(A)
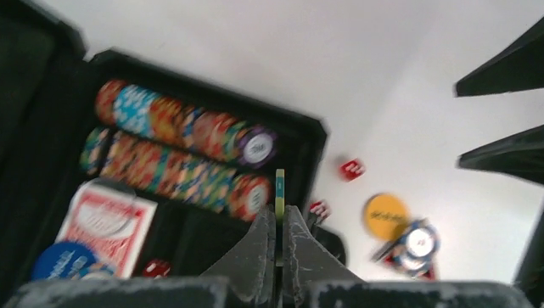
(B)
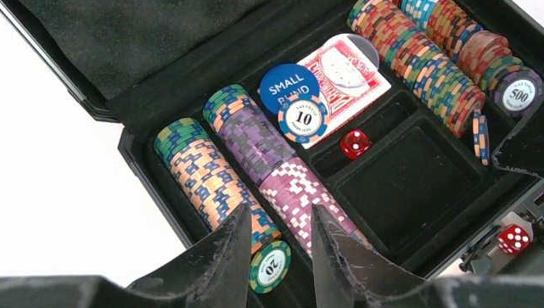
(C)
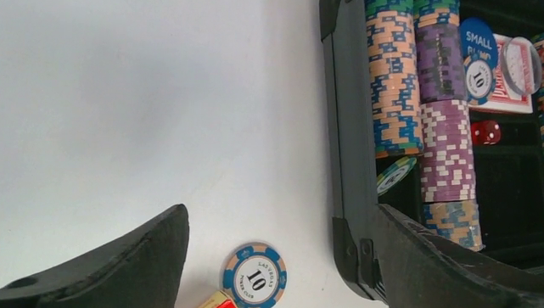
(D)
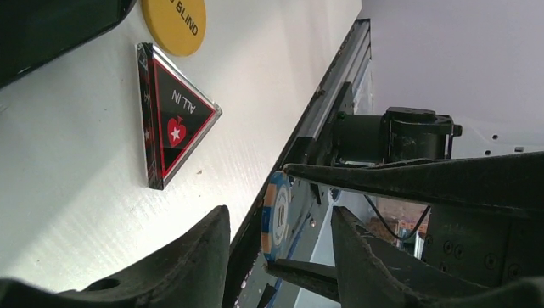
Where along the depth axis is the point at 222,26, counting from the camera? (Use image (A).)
0.396 metres
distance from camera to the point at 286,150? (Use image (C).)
0.237 metres
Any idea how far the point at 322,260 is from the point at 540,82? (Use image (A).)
0.246 metres
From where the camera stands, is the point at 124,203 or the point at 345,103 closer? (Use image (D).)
The point at 124,203
